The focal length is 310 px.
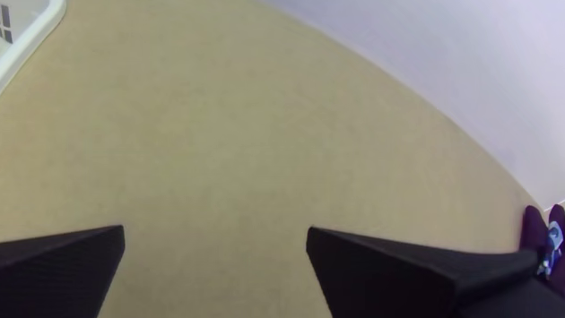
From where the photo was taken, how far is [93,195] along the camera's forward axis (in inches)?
7.48

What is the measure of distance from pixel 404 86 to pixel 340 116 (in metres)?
0.185

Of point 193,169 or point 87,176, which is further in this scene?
point 193,169

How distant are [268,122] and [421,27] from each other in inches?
15.34

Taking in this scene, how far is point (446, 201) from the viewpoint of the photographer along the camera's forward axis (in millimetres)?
390

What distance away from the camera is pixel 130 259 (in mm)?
186

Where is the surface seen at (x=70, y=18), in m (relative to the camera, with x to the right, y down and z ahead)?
(-0.210, -0.149, 0.239)

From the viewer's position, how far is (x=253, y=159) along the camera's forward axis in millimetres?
268

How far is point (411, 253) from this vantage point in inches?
2.75

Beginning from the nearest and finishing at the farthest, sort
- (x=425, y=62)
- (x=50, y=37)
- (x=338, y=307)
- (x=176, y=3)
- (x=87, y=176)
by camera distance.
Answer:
(x=338, y=307) → (x=87, y=176) → (x=50, y=37) → (x=176, y=3) → (x=425, y=62)

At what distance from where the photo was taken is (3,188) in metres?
0.154

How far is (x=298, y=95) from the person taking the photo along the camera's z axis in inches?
13.02

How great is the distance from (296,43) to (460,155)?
0.334 m

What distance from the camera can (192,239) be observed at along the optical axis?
0.213m

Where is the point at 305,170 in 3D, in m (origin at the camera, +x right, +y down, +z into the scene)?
(0.022, 0.011, 0.290)

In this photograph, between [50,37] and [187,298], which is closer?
[187,298]

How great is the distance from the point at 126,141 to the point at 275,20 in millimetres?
259

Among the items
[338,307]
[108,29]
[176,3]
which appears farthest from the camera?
[176,3]

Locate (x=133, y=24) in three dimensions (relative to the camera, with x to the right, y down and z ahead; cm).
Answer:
(-14.8, -14.2, 27.1)

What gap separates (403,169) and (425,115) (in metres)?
0.148

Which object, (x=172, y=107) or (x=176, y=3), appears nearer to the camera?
(x=172, y=107)

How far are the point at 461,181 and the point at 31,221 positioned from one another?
0.538 meters

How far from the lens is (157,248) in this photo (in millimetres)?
198
